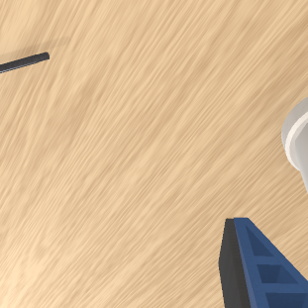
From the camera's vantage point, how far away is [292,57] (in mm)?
402

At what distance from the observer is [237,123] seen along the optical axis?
0.444m

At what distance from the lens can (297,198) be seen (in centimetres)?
50.8

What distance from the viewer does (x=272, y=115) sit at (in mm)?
439

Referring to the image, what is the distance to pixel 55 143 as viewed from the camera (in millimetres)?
456

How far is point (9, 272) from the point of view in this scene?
23.13 inches

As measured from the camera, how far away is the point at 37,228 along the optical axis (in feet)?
1.755

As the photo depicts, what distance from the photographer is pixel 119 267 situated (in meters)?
0.582
